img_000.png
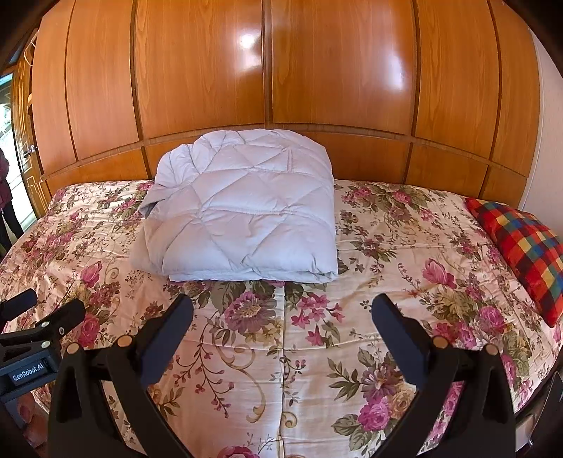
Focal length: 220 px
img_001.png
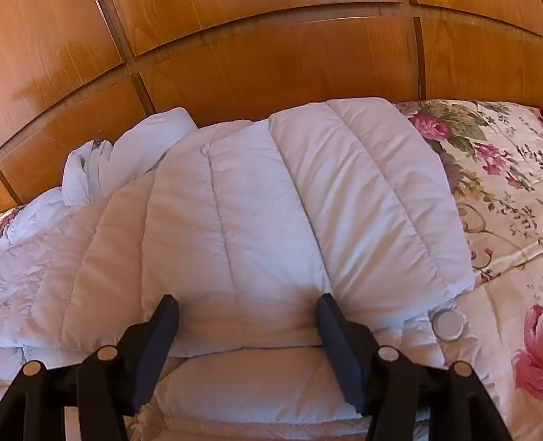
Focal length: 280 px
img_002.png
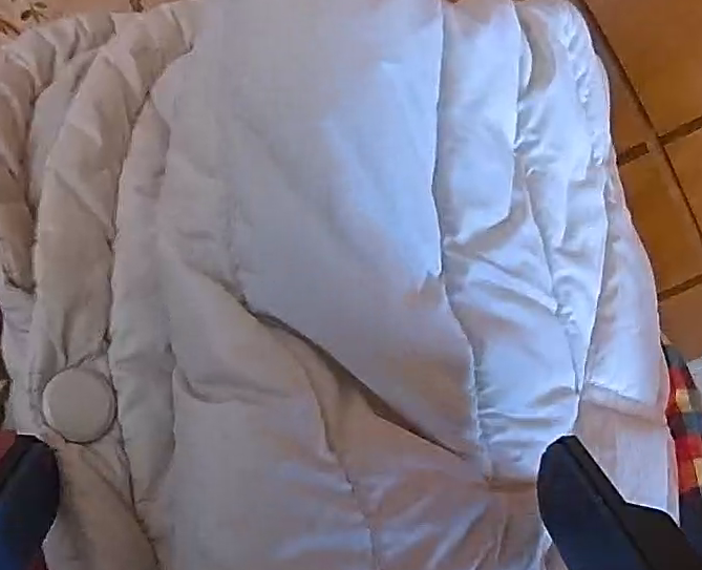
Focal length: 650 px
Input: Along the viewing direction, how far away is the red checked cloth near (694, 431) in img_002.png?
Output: 30.9 in or so.
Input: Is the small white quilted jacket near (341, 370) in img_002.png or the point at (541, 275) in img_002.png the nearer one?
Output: The small white quilted jacket near (341, 370) in img_002.png.
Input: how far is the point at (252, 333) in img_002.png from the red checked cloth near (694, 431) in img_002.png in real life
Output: Around 33.8 in.
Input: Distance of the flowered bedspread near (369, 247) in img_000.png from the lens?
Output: About 13.1 in.
